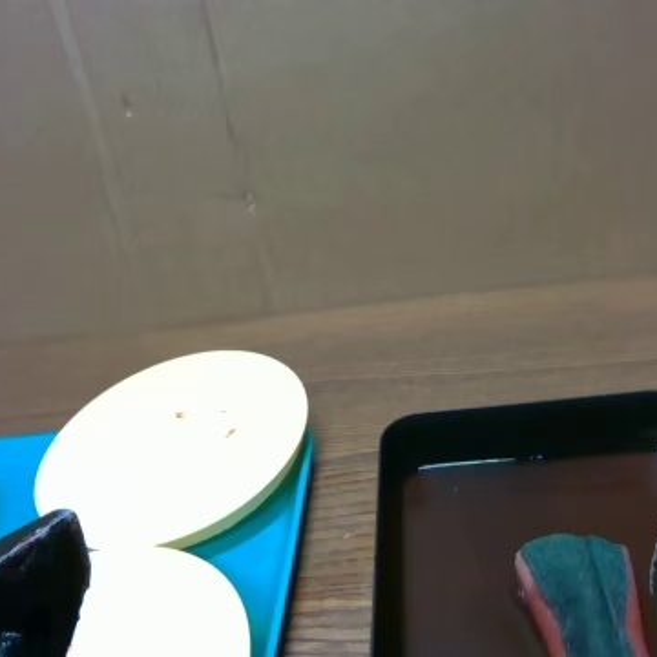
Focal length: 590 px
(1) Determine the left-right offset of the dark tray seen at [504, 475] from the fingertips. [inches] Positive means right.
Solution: 3.3
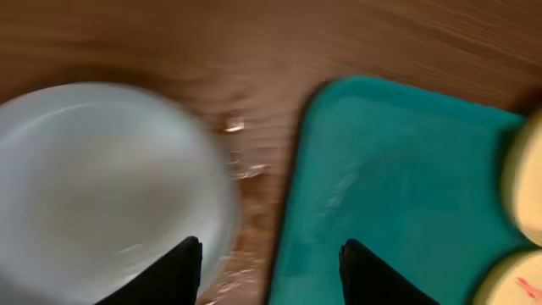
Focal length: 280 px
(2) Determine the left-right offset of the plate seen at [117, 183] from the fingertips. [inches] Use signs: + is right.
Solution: -4.7
